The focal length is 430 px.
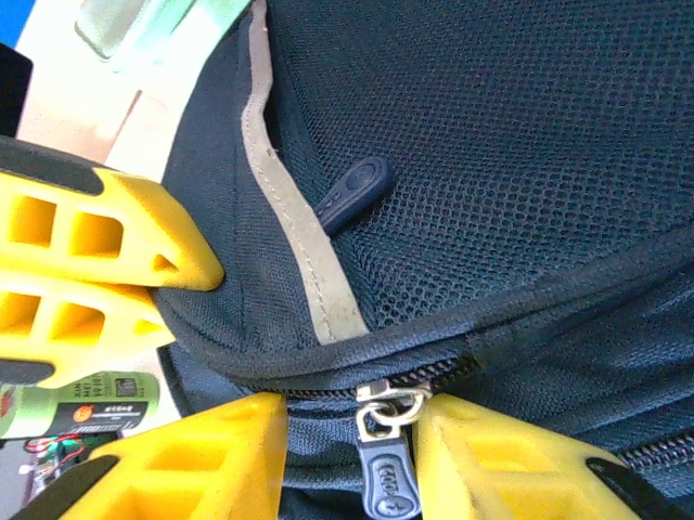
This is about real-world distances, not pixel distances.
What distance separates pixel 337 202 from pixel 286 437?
53 millimetres

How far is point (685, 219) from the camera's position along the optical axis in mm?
68

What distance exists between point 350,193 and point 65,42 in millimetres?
632

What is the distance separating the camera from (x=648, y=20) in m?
0.088

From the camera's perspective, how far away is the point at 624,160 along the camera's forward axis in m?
0.077

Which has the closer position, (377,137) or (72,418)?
(377,137)

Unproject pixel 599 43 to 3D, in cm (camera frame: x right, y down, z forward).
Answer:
(5.5, -4.7, 9.2)

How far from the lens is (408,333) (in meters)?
0.072

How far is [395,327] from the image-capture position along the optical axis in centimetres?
7.5

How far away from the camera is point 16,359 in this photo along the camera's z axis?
95mm

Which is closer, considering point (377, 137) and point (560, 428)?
point (560, 428)

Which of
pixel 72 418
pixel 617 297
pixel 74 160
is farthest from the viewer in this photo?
pixel 72 418

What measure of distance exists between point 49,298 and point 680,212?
123 mm

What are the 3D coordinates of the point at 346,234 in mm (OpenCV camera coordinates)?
(0, -6, 96)

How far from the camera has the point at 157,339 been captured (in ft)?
0.349

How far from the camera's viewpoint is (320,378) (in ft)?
0.260

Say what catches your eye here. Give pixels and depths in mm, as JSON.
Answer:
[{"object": "grey strip", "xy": [296, 218], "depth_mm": 101}]

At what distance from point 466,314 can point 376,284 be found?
0.020 m
